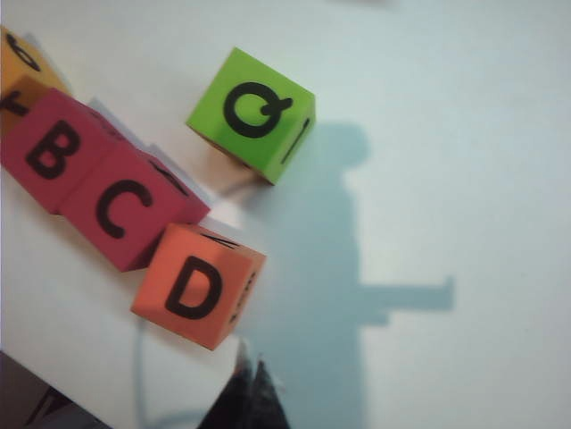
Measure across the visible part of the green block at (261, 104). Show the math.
True span ~ 5.0 cm
Opposite edges: (230, 153), (281, 74)
Apparent span = sqrt((281 - 230)**2 + (153 - 74)**2) = 94 px
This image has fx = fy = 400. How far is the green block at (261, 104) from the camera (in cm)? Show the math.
Distance = focal length * true span / apparent span = 400 * 5.0 / 94 = 21.3 cm
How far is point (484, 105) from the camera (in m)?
0.257
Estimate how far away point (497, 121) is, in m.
0.256
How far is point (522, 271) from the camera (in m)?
0.250
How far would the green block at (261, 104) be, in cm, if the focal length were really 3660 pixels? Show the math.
Distance = focal length * true span / apparent span = 3660 * 5.0 / 94 = 194.7 cm
